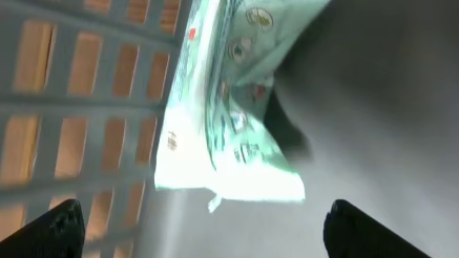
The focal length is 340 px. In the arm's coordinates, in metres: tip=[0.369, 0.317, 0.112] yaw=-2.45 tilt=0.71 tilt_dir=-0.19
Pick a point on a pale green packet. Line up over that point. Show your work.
Pale green packet: pixel (255, 7)
Going straight down, the gripper lands at: (266, 185)
Offset right in the picture ≈ 0.000 m
Offset up in the picture ≈ 0.075 m
Picture right, in the arm's axes = (cos(yaw), sin(yaw)) = (cos(-2.45), sin(-2.45)) = (-0.770, -0.638)
Picture up, in the arm's axes = (-sin(yaw), cos(yaw)) = (0.638, -0.770)
Move = offset right × picture right + offset up × picture up = 0.000 × (-0.770, -0.638) + 0.075 × (0.638, -0.770) = (0.048, -0.058) m
New position = tip + move = (0.369, 0.317) + (0.048, -0.058) = (0.417, 0.259) m
Length of the move = √(0.048² + (-0.058)²) = 0.075 m
Lined up to begin with (within 0.02 m)? 0.075 ≥ 0.02, so no
